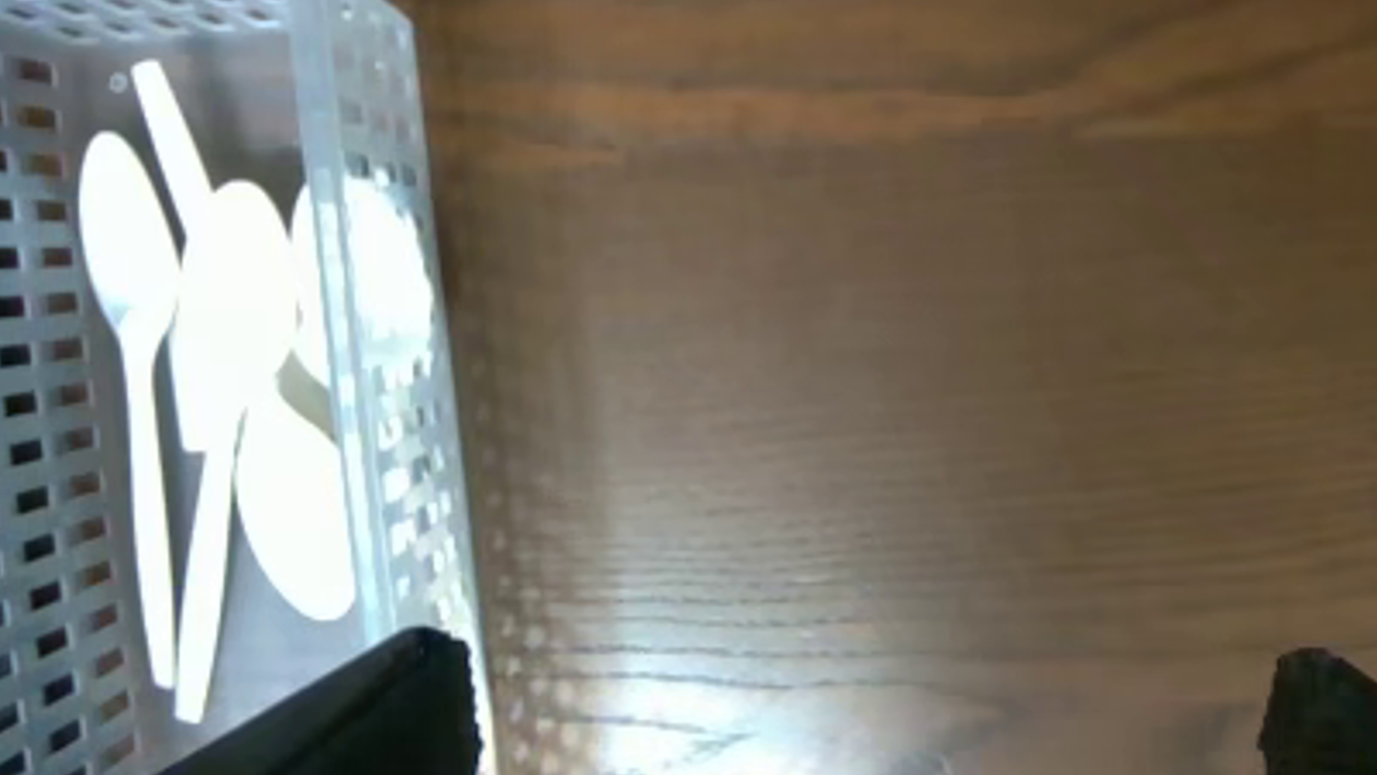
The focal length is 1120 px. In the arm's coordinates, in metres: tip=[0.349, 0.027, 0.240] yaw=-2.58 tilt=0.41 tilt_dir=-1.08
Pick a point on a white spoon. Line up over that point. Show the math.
White spoon: at (118, 204)
Going straight down, the gripper lands at: (841, 416)
Error right in the image ≈ -0.212 m
Error up in the image ≈ 0.063 m
Image right, in the arm's axes = (cos(yaw), sin(yaw)) = (cos(-2.58), sin(-2.58)) = (-0.846, -0.533)
Image up, in the arm's axes = (-sin(yaw), cos(yaw)) = (0.533, -0.846)
Move = error right * image right + error up * image up = -0.212 * (-0.846, -0.533) + 0.063 * (0.533, -0.846) = (0.213, 0.060) m
New position = tip + move = (0.349, 0.027) + (0.213, 0.060) = (0.562, 0.087) m
Length of the move = sqrt(0.213^2 + 0.060^2) = 0.221 m
Already lined up (within 0.02 m)? 0.221 >= 0.02, so no
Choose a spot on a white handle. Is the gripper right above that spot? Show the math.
White handle: at (208, 528)
Going straight down, the gripper lands at: (841, 416)
Error right in the image ≈ -0.192 m
Error up in the image ≈ -0.033 m
Image right, in the arm's axes = (cos(yaw), sin(yaw)) = (cos(-2.58), sin(-2.58)) = (-0.846, -0.533)
Image up, in the arm's axes = (-sin(yaw), cos(yaw)) = (0.533, -0.846)
Move = error right * image right + error up * image up = -0.192 * (-0.846, -0.533) + (-0.033) * (0.533, -0.846) = (0.145, 0.130) m
New position = tip + move = (0.349, 0.027) + (0.145, 0.130) = (0.494, 0.157) m
Length of the move = sqrt(0.145^2 + 0.130^2) = 0.195 m
Lined up (within 0.02 m)? 0.195 >= 0.02, so no
